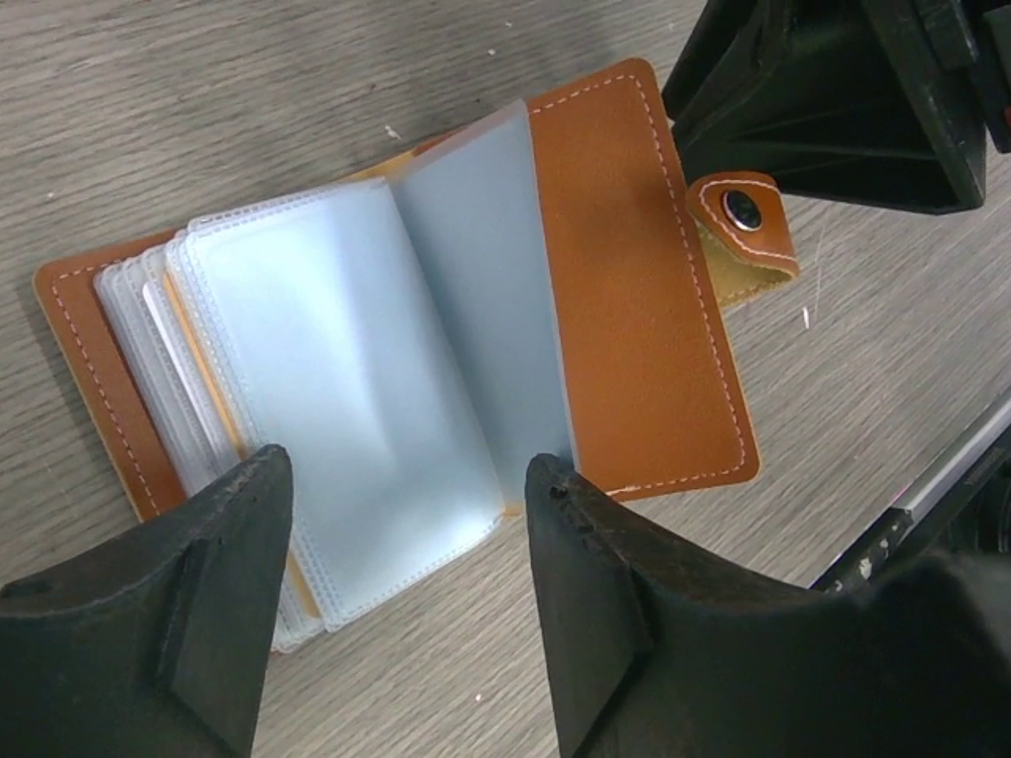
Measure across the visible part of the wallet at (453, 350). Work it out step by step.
True size ≈ 15.5 cm
Opposite edges: (120, 475), (786, 227)
Apparent size = sqrt((786 - 120)^2 + (475 - 227)^2) = 711 px
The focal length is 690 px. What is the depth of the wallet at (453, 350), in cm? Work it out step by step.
Distance = focal length * true size / apparent size = 690 * 15.5 / 711 = 15.0 cm
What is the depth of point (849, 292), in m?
0.280
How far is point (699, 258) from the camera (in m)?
0.153
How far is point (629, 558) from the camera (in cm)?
8.4
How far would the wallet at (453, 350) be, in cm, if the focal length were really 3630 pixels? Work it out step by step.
Distance = focal length * true size / apparent size = 3630 * 15.5 / 711 = 79.1 cm
